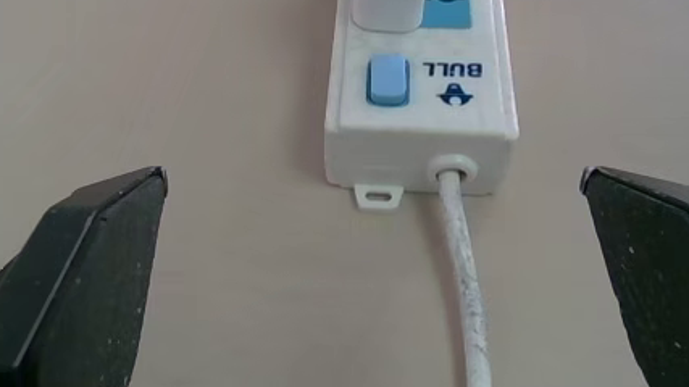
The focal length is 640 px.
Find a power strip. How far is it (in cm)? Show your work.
Pixel: (421, 95)
Edge pixels: (336, 20), (504, 20)
Size in pixels = 504 - 336 = 168 px
True size ≈ 5.3 cm
Depth = focal length × true size / size in pixels = 640 × 5.3 / 168 = 20.2 cm
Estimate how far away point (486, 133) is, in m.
0.178
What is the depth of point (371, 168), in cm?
19.3
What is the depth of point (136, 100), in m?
0.231
